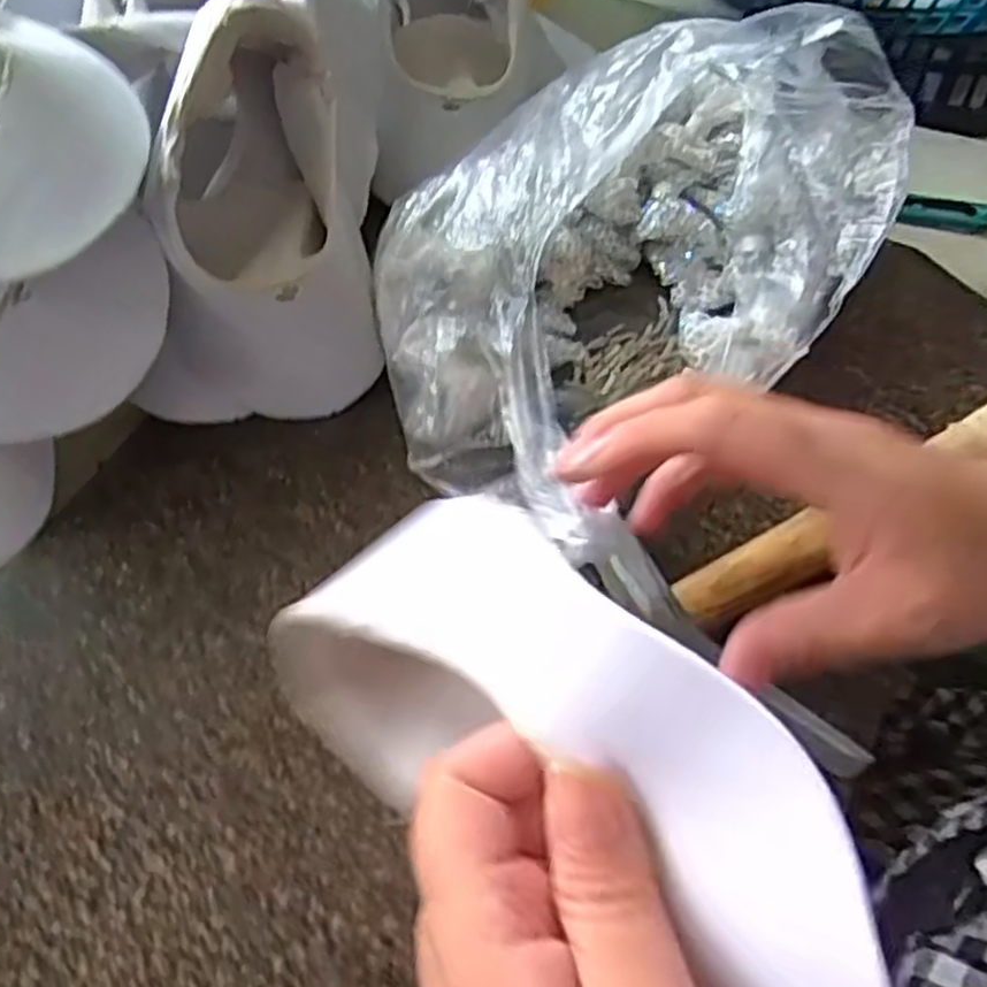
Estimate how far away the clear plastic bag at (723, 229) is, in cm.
40.7
